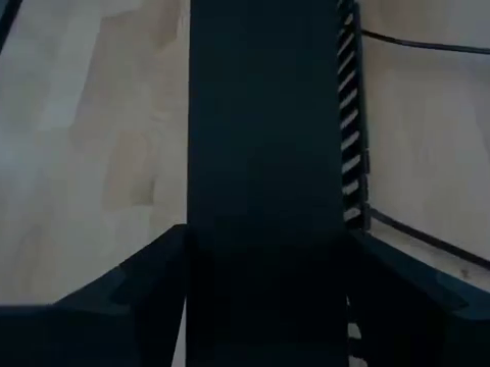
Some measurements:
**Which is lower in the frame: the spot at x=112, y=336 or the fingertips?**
the spot at x=112, y=336

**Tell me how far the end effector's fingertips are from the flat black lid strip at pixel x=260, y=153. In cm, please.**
2.9 cm

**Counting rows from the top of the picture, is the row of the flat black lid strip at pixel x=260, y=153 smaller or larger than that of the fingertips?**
smaller

